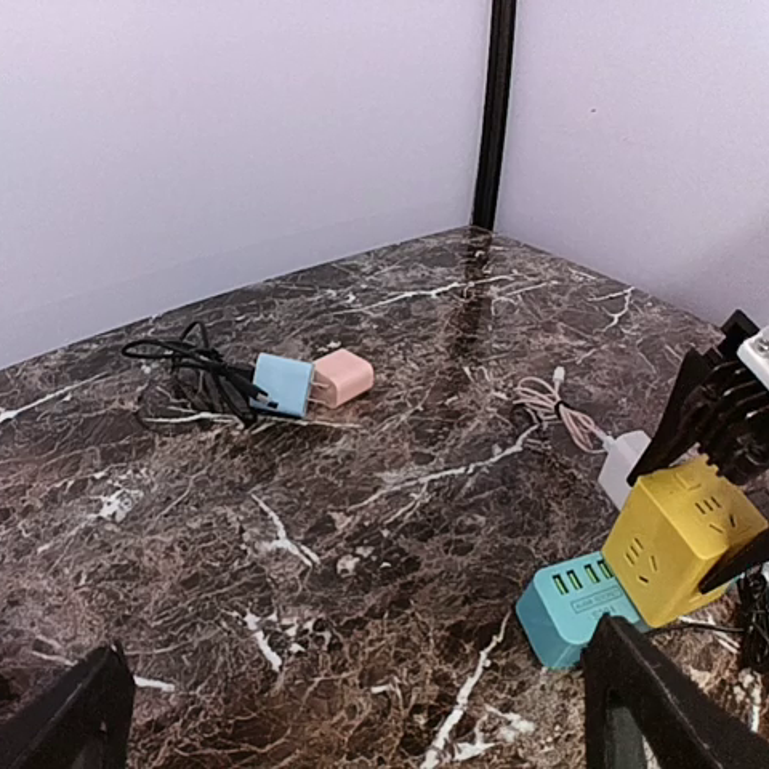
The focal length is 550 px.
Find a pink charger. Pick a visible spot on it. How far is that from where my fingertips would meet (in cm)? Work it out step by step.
Where the fingertips would meet: pixel (336, 678), depth: about 9.2 cm
Pink charger: pixel (345, 375), depth: about 43.4 cm
Forward = object depth - fingertip depth = 43.4 - 9.2 = 34.2 cm
Right of the fingertips: about 1.5 cm
Down from the fingertips: about -6.3 cm
Total distance = sqrt(forward^2 + right^2 + down^2) = sqrt(34.2^2 + 1.5^2 + (-6.3)^2) = 34.8 cm
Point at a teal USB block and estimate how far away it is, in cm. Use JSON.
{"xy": [569, 593], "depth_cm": 25.2}
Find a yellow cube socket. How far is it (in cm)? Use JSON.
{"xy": [683, 516], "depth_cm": 21.7}
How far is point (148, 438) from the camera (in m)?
0.41
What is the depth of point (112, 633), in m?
0.27
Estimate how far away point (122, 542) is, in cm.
32.0
